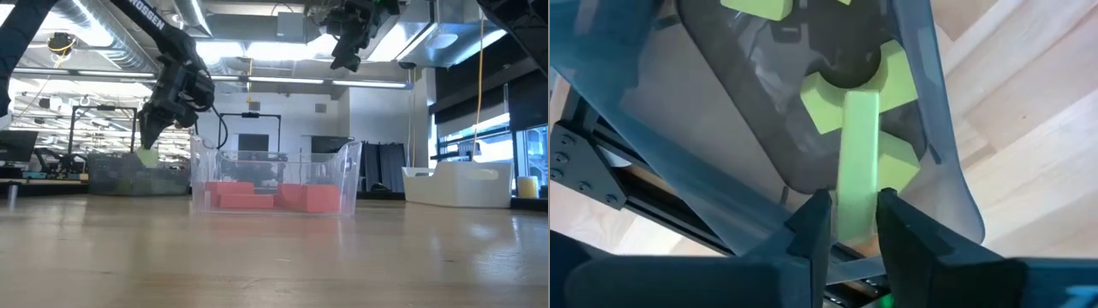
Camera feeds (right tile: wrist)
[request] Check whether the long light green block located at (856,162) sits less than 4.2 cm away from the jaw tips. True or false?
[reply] true
